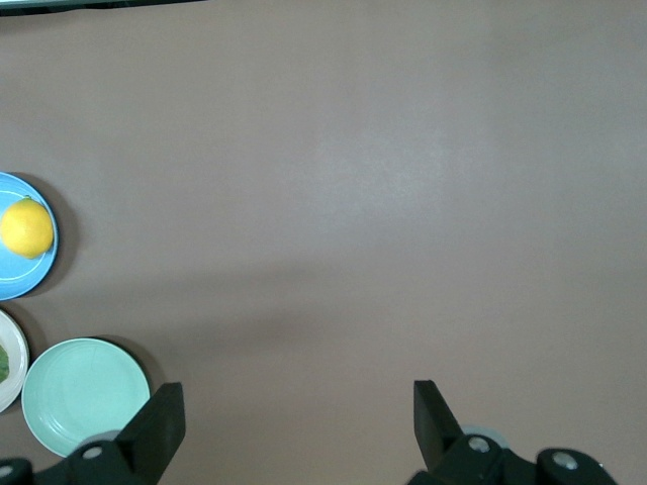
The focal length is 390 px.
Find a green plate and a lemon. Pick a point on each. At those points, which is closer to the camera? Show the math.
Green plate: pixel (86, 388), depth ≈ 62.4 cm
Lemon: pixel (25, 224), depth ≈ 55.6 cm
Depths: 55.6 < 62.4
Closer to the camera: lemon
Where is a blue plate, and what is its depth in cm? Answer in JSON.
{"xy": [21, 273], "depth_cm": 60.8}
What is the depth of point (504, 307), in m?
0.624
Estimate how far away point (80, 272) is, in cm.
61.7
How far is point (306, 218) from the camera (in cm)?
61.1
